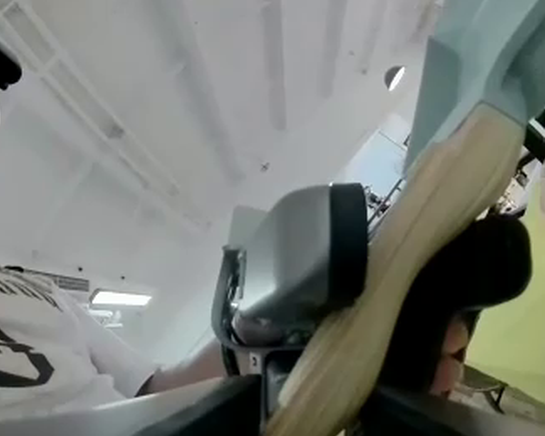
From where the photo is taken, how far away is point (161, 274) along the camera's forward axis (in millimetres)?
4538

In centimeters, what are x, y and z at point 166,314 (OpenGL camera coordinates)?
(-215.0, -186.1, -469.6)

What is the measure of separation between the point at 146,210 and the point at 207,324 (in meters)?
2.581

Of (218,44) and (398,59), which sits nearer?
(218,44)

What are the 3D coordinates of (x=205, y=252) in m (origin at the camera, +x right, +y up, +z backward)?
(-1.351, -0.667, -5.020)

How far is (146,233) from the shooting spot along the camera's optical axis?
3.698 meters

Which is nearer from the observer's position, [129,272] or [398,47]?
[129,272]

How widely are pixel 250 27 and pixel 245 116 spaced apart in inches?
56.55

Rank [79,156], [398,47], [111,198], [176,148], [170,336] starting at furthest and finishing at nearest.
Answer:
[398,47] > [170,336] > [176,148] > [111,198] > [79,156]

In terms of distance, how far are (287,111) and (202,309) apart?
4.275m

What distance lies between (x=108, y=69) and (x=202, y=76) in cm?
116.9

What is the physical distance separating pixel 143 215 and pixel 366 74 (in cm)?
554.6

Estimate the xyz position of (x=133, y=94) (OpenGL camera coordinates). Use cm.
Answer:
(-148.1, 132.8, -249.5)

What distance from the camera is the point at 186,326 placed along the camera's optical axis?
4.684 metres

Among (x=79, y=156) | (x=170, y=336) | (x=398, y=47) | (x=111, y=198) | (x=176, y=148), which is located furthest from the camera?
(x=398, y=47)

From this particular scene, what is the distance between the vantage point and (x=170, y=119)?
310.5 cm

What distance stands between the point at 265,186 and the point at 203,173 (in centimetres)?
145.5

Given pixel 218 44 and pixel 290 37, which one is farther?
pixel 290 37

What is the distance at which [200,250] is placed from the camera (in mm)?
5019

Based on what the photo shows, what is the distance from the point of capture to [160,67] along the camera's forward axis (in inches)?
100.67

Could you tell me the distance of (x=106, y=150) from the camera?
2378 millimetres

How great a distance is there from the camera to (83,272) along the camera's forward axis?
9.766ft

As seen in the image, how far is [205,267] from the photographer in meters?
4.954
